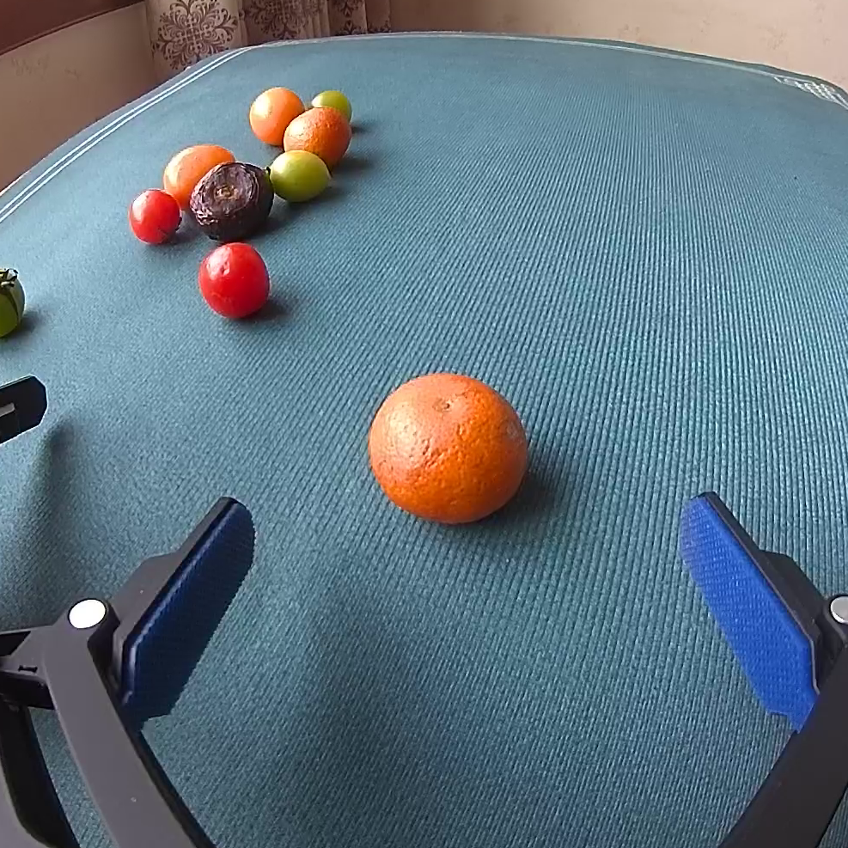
What's the orange at (449, 447)'s width? Measure in m. Reply in plain English.

The orange at (449, 447) is roughly 0.039 m across.

Let me check the distance from the red tomato at (234, 283) to the dark wrinkled fruit at (229, 202). Measure in m. Reply in plain English.

The vector from the red tomato at (234, 283) to the dark wrinkled fruit at (229, 202) has a length of 0.068 m.

distance camera the red tomato at (234, 283)
Measure in m. Reply in plain English.

The camera's distance to the red tomato at (234, 283) comes out to 0.184 m.

